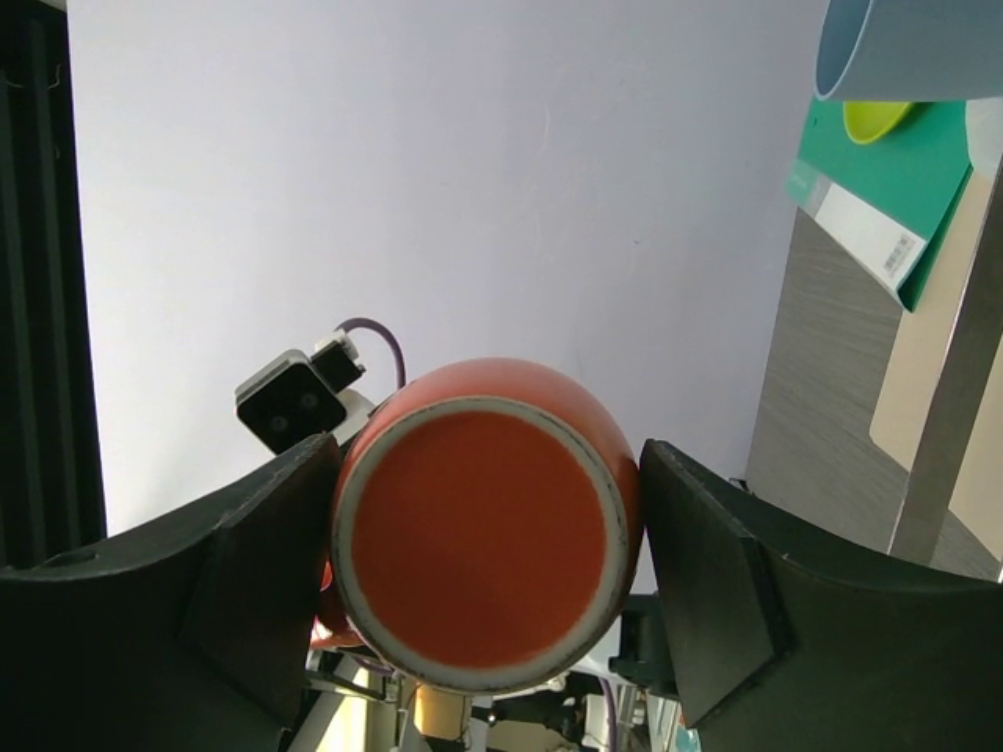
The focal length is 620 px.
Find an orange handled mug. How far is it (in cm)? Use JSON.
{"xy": [486, 525], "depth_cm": 10.9}
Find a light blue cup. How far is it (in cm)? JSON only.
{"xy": [886, 50], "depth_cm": 26.8}
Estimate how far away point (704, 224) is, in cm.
71.9
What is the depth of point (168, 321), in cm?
85.9
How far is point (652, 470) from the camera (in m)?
0.131
